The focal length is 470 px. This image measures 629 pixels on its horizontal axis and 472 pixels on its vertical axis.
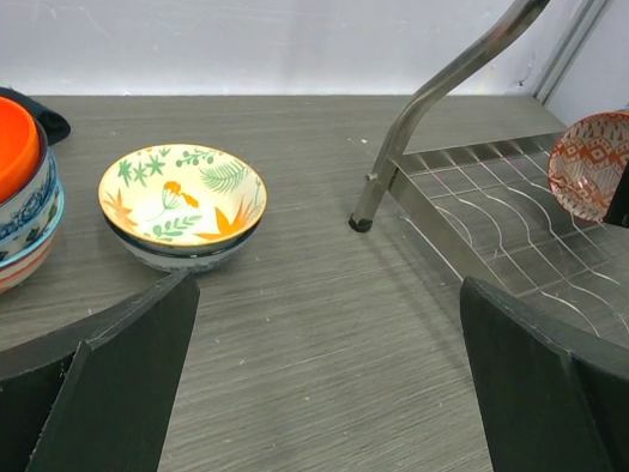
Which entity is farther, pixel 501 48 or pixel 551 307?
pixel 551 307

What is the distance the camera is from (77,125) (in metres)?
0.488

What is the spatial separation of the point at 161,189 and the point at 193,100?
0.208m

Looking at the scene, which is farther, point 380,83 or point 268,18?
point 380,83

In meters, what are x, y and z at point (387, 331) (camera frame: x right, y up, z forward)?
(0.061, -0.079, 0.391)

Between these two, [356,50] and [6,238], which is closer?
[6,238]

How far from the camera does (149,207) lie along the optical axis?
0.391m

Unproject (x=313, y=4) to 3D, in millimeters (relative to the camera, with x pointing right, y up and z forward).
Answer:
(-1, 286, 576)

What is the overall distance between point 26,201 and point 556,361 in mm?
290

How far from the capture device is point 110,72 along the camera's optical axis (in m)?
0.545

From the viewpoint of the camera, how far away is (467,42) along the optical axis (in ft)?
2.317

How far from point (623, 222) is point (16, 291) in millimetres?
490

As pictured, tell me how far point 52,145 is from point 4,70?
12.2 centimetres

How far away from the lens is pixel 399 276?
1.431 feet

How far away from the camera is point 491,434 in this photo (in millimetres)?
119

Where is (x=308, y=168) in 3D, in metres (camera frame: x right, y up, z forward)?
(-0.006, 0.075, 0.522)

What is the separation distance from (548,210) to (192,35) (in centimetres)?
47.5

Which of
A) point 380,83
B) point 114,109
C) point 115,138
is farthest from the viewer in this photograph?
point 380,83

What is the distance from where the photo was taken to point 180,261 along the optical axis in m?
0.336

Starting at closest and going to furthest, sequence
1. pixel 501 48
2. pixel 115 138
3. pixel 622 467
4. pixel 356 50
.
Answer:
1. pixel 622 467
2. pixel 501 48
3. pixel 115 138
4. pixel 356 50

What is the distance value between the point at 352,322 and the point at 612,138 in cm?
36.6

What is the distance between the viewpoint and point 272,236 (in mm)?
438

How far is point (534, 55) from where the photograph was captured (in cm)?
78.3
